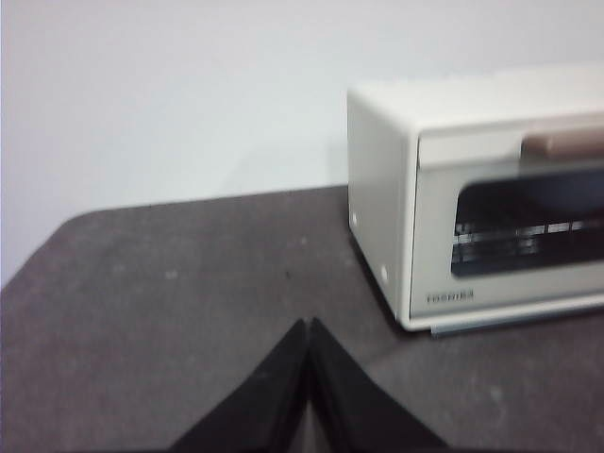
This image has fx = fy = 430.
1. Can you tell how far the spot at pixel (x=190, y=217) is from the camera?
0.697m.
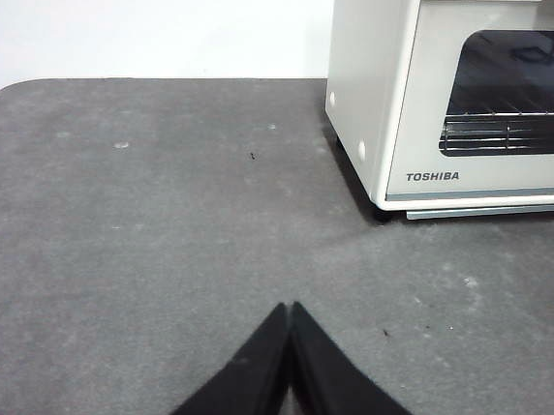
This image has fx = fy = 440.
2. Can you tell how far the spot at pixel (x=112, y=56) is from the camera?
0.688m.
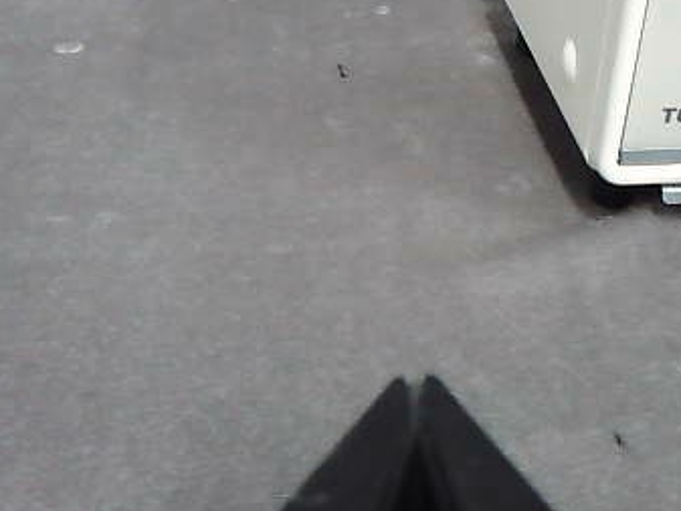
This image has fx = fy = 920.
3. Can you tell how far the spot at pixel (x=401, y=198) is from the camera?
0.383m.
